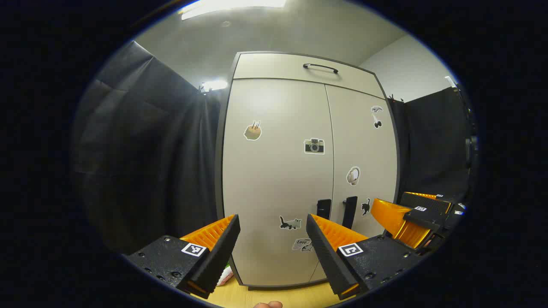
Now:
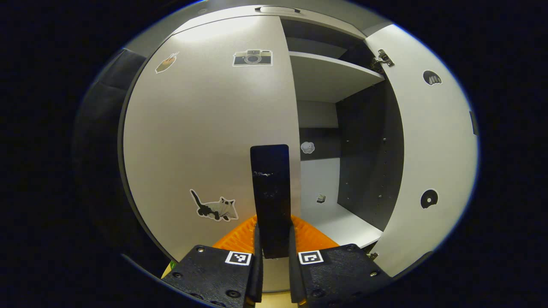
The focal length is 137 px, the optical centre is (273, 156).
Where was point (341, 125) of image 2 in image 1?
hidden
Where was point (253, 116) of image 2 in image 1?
[315, 183]
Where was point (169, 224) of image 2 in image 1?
[254, 235]
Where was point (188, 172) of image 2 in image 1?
[281, 207]
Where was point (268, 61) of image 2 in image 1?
[322, 150]
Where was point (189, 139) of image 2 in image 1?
[284, 192]
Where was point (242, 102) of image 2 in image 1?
[310, 176]
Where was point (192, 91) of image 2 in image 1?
[283, 165]
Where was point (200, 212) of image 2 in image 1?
[281, 226]
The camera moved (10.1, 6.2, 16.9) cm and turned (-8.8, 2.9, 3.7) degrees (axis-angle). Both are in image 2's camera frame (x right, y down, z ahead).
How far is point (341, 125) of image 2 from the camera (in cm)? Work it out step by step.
Match in image 1: hidden, so can't triangulate
Estimated depth ≈ 41.5 cm
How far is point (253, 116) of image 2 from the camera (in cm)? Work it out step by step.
Match in image 1: (315, 183)
Lens distortion: too large to triangulate
Estimated depth ≈ 13.2 cm
